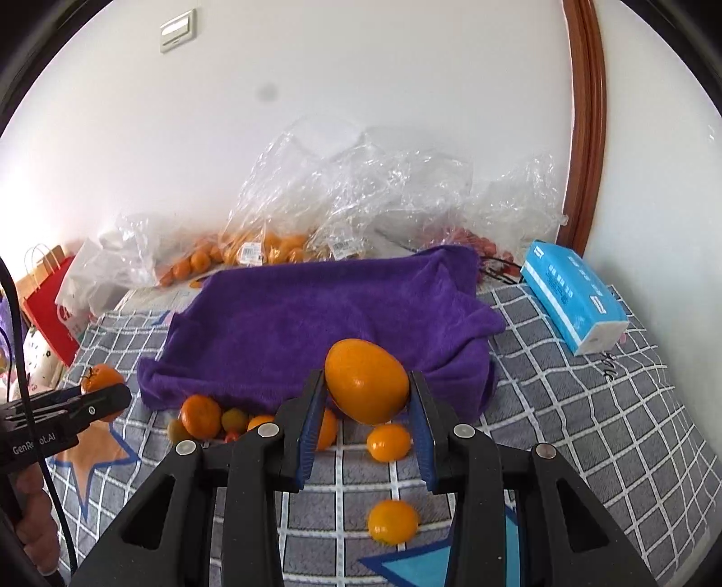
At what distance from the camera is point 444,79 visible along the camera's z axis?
34.4 centimetres

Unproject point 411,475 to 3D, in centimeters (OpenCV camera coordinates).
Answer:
(3.5, 12.9, 18.4)

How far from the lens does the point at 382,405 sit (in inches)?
3.88

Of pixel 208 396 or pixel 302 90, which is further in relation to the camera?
pixel 302 90

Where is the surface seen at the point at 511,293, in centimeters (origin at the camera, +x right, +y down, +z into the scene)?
(19.1, -1.9, 33.1)

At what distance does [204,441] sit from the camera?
0.204 m

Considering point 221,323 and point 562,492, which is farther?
point 221,323

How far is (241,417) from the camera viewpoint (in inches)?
8.42

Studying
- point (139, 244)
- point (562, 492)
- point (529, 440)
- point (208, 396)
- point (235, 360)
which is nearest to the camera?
point (562, 492)

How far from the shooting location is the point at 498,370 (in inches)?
9.57

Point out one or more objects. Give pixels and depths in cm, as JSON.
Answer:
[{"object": "blue tissue pack", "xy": [573, 303], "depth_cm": 24.7}, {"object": "oval orange fruit", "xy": [367, 380], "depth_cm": 10.0}]

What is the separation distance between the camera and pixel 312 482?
183 mm

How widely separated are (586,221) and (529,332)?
15.01 inches

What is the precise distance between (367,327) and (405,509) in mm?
192

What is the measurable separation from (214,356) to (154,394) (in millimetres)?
88

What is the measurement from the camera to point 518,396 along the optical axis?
0.217 meters

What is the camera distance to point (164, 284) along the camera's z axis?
411 millimetres

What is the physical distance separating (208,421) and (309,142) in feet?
1.458
